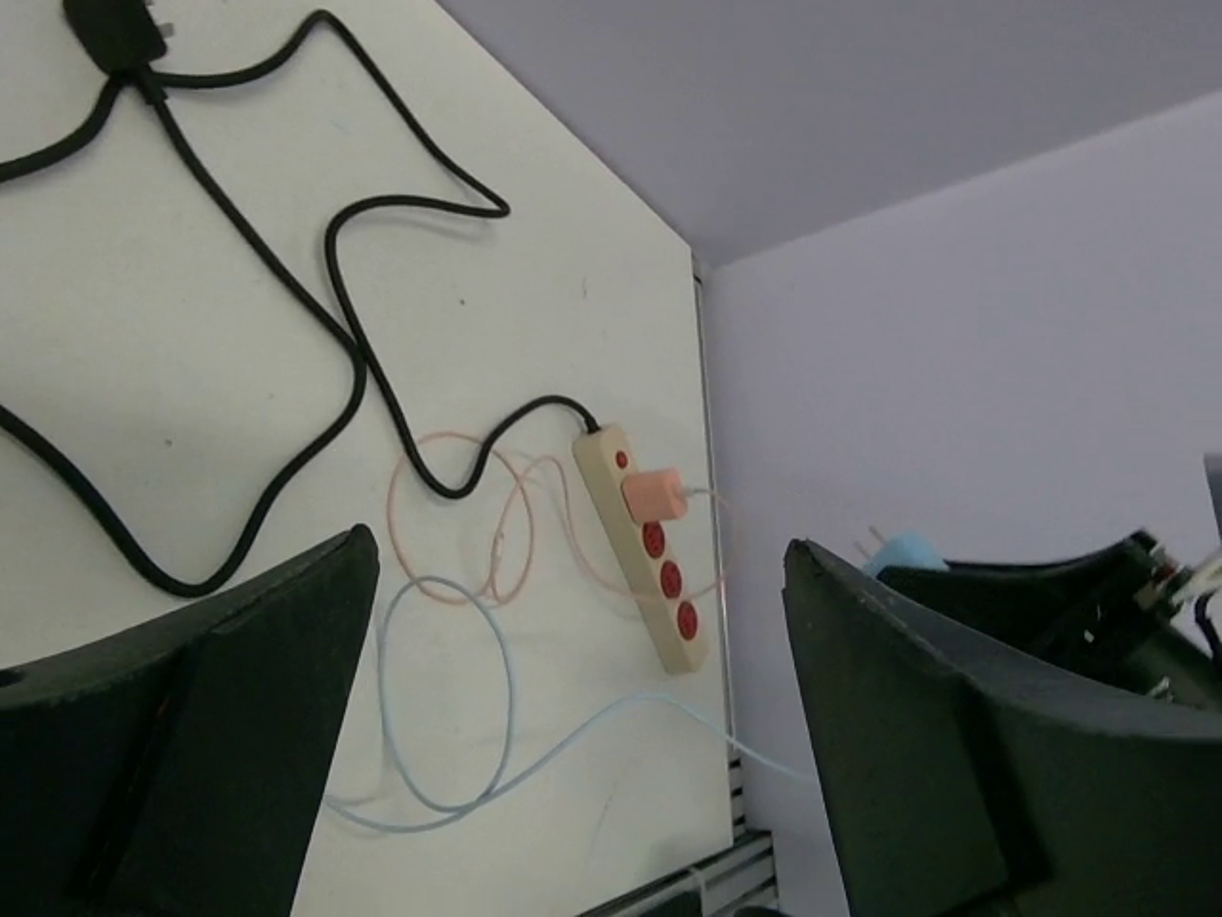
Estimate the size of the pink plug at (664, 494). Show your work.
Real size ≈ 4.9 cm
Endpoints: (628, 500), (684, 491)
Size in pixels = √((684 − 628)² + (500 − 491)²) = 57 px
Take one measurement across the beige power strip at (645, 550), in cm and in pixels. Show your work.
Real size ≈ 4.6 cm
Endpoints: (620, 561), (665, 542)
Size in pixels = √((665 − 620)² + (561 − 542)²) = 49 px
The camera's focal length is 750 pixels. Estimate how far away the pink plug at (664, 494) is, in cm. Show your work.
Depth = focal length × real size ÷ size in pixels = 750 × 4.9 ÷ 57 = 64.5 cm
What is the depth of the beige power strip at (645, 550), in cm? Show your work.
Depth = focal length × real size ÷ size in pixels = 750 × 4.6 ÷ 49 = 70.4 cm
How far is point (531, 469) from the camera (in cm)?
59.6
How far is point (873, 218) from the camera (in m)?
0.909
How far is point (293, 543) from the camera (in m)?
0.407
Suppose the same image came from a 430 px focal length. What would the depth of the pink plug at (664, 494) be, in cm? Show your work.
Depth = focal length × real size ÷ size in pixels = 430 × 4.9 ÷ 57 = 37.0 cm
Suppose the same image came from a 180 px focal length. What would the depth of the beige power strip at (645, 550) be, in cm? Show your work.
Depth = focal length × real size ÷ size in pixels = 180 × 4.6 ÷ 49 = 16.9 cm
